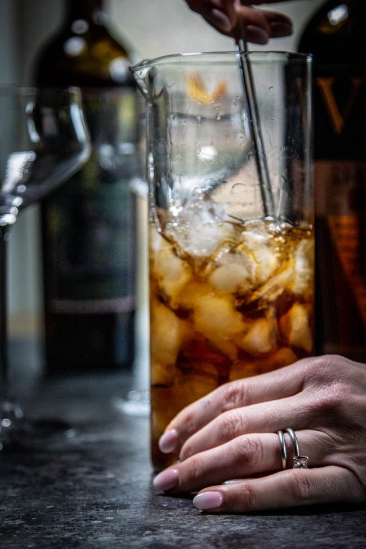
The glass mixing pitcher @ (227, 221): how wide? about 6.9 cm
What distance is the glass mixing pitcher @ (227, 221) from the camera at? about 52.3 cm
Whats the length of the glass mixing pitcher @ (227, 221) about 17.9 cm
